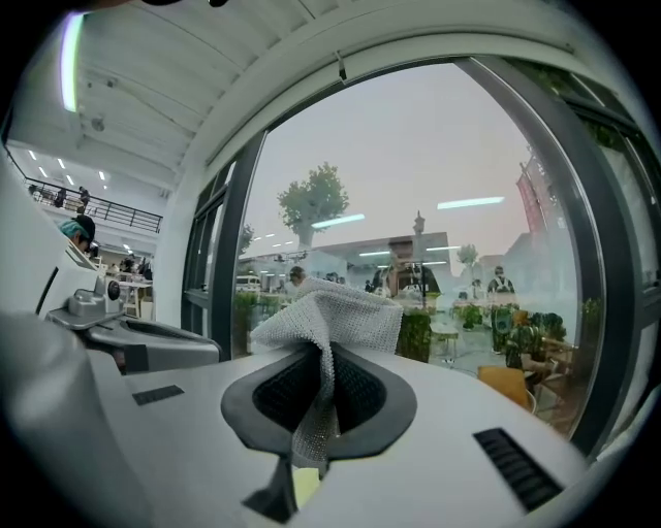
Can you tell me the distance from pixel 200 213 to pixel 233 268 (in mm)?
915

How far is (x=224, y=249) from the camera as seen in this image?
0.817 m

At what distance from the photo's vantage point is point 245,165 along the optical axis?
36.61 inches

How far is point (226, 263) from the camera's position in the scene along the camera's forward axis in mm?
823

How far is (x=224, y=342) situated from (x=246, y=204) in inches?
35.08

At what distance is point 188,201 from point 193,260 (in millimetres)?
665

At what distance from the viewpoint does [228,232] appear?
841 mm

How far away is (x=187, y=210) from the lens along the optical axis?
127.3 cm

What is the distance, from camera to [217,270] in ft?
2.537

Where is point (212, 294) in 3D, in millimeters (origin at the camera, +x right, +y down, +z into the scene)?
(-649, 170, 741)

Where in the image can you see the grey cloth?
[327, 309]

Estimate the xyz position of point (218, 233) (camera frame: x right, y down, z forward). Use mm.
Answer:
(-654, -180, 802)

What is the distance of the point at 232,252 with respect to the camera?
33.92 inches

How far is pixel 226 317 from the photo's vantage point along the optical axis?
79.3 centimetres
